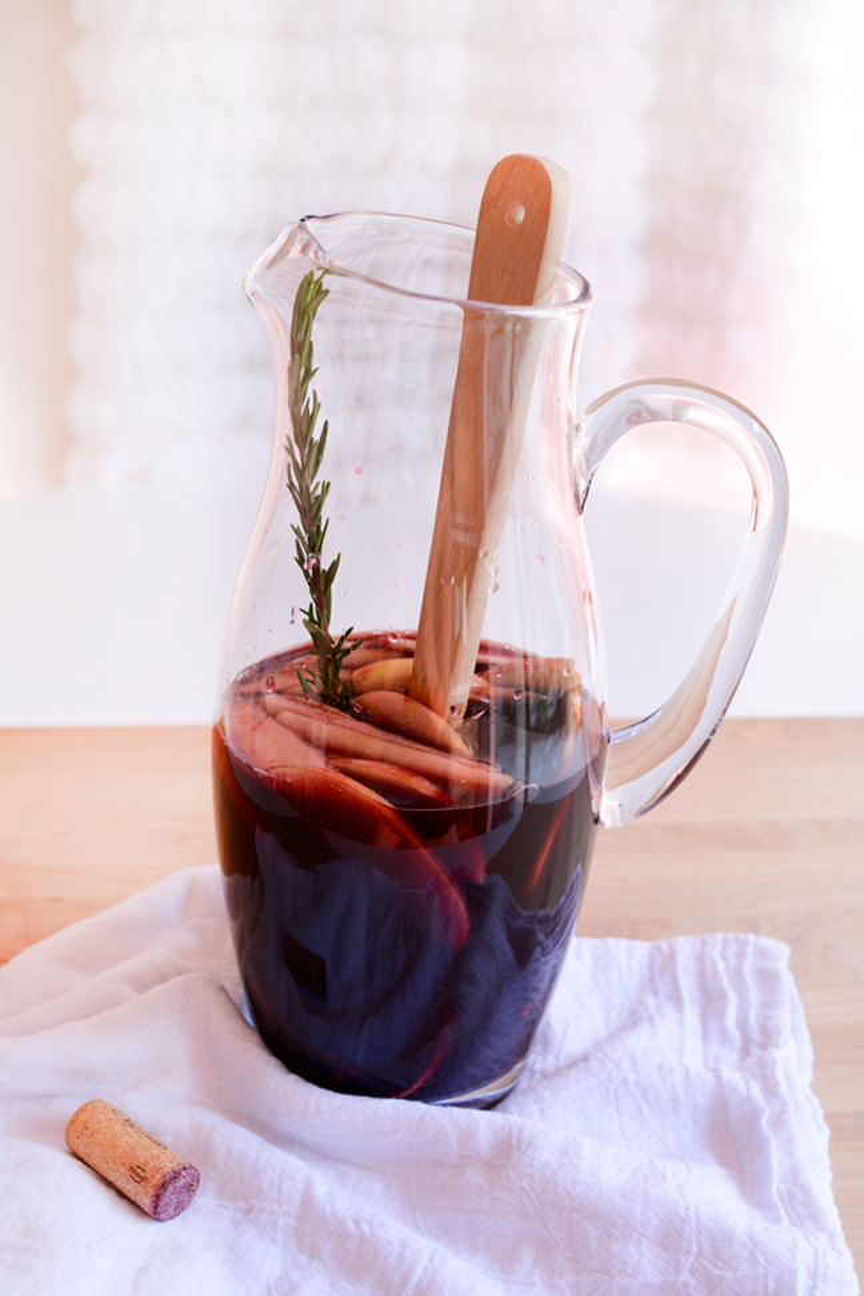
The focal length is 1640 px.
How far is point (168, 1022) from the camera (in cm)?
60.8
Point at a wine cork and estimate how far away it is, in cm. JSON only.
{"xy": [132, 1160], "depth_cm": 53.7}
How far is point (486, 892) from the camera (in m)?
0.54
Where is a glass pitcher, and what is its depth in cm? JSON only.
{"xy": [360, 634], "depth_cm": 55.1}
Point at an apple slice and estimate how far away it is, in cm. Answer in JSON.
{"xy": [375, 832], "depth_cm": 52.5}
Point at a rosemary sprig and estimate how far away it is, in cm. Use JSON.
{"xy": [314, 503], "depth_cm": 53.2}
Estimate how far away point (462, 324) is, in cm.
51.0
